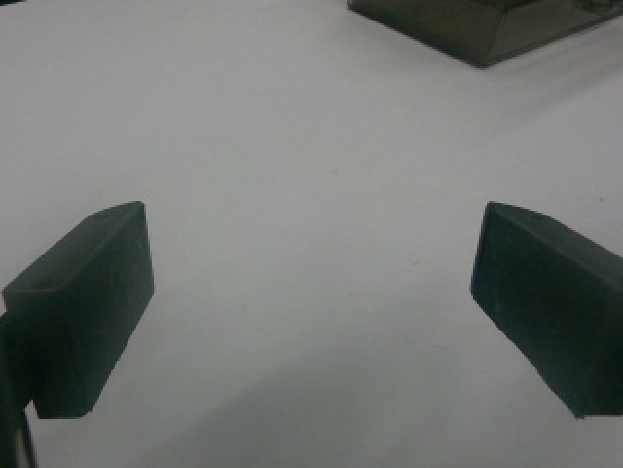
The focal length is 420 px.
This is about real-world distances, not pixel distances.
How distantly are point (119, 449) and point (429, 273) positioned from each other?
0.111 meters

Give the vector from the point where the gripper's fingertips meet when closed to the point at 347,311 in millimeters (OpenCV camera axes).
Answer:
(9, 18, 26)

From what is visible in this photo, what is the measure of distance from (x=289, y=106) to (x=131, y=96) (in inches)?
3.58

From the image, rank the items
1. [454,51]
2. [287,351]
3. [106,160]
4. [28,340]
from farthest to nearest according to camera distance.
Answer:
[454,51], [106,160], [287,351], [28,340]

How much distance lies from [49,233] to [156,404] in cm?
8.8

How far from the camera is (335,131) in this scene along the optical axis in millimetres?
215

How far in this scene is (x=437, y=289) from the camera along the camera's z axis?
0.148m

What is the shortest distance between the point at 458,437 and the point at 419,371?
0.065 ft

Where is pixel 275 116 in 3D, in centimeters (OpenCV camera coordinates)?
(-1.9, -6.2, 22.3)

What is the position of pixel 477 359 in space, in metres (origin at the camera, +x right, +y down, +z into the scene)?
(0.050, 0.038, 0.131)

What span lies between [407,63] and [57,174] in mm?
212

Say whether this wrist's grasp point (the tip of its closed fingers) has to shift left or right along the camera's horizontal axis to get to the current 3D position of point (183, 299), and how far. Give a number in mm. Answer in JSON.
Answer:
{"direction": "left", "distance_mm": 45}

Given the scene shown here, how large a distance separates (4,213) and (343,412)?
15.5 cm

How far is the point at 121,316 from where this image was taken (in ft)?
0.275

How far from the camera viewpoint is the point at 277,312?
139 mm

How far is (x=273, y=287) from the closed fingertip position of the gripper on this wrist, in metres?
0.037

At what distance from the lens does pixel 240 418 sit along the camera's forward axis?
114 millimetres

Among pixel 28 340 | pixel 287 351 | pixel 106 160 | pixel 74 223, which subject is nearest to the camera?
pixel 28 340

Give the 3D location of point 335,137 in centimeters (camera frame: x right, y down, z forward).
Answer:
(1.2, -4.8, 21.1)

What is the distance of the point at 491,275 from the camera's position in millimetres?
95

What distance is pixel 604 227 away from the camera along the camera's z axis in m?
0.173

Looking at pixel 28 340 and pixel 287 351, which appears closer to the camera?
pixel 28 340

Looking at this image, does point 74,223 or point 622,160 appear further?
point 622,160

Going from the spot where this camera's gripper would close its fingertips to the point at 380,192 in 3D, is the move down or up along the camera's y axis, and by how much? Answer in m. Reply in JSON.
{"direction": "up", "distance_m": 0.025}

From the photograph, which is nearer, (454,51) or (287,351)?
(287,351)

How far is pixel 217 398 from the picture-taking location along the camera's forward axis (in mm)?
118

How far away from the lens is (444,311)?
0.466ft
